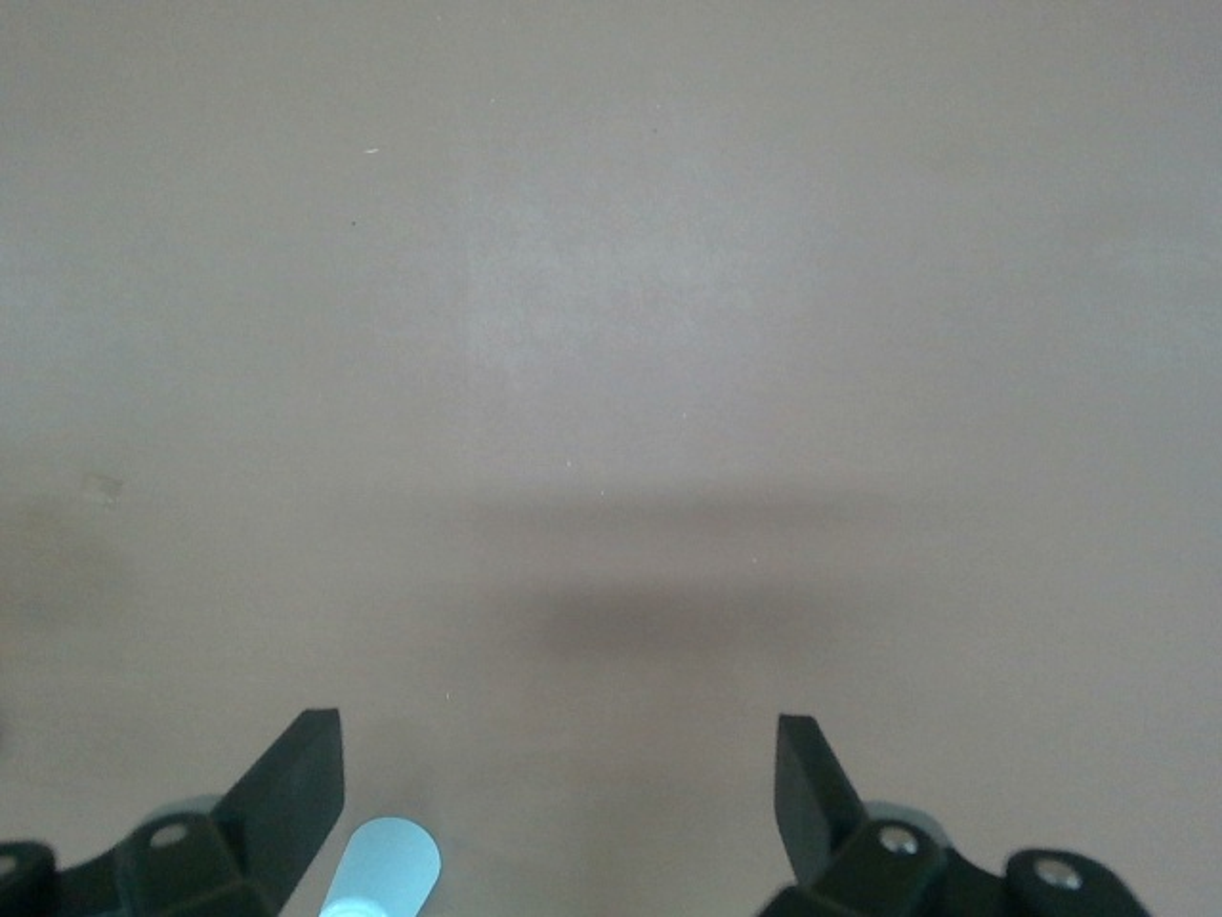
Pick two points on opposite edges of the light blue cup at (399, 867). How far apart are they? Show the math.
True size ≈ 7.8 cm
Edges: (337, 867), (440, 867)
Size in pixels = 440 - 337 = 103 px
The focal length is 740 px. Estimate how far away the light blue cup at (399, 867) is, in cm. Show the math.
Distance from the camera = focal length × true size / size in pixels = 740 × 7.8 / 103 = 56.0 cm
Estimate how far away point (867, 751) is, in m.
0.57
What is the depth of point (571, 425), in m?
0.54
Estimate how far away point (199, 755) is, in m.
0.57
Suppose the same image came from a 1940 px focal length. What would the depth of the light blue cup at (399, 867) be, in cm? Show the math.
Distance from the camera = focal length × true size / size in pixels = 1940 × 7.8 / 103 = 146.9 cm
